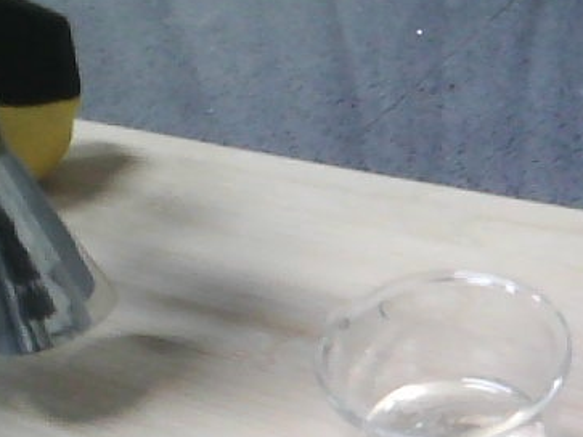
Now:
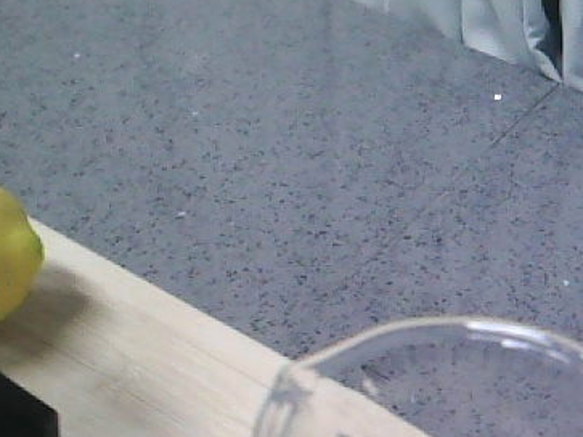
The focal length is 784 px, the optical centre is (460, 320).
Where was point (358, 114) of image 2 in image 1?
[362, 22]
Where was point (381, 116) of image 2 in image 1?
[383, 19]
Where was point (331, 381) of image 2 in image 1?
moved
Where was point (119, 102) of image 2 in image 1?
[144, 53]
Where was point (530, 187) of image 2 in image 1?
[534, 37]
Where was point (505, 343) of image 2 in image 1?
moved
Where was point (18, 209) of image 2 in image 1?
hidden
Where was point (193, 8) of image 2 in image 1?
out of view
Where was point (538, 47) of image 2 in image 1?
out of view
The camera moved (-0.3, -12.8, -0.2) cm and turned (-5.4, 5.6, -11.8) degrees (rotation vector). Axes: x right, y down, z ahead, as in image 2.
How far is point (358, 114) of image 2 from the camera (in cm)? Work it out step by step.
Match in image 1: (362, 22)
Lens distortion: small
Corrected for the turn = (362, 22) rotated by (5.4, -5.6, 11.8) degrees = (353, -93)
Shift in y = -93 - 114 = -207 px
Pixels from centre = -93 - 320 = -413 px
Depth = (focal length · move down - pixels from centre · move ahead) / shift = (784 · (-12.8) - (-413) · (-0.2)) / (-207) = (-10035.2 - 82.6) / (-207) = -10117.8 / (-207) = 48.9 cm
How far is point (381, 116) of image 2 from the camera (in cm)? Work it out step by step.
Match in image 1: (383, 19)
Lens distortion: small
Corrected for the turn = (383, 19) rotated by (5.4, -5.6, 11.8) degrees = (375, -91)
Shift in y = -91 - 116 = -207 px
Pixels from centre = -91 - 320 = -411 px
Depth = (focal length · move down - pixels from centre · move ahead) / shift = (784 · (-12.8) - (-411) · (-0.2)) / (-207) = (-10035.2 - 82.2) / (-207) = -10117.4 / (-207) = 48.9 cm
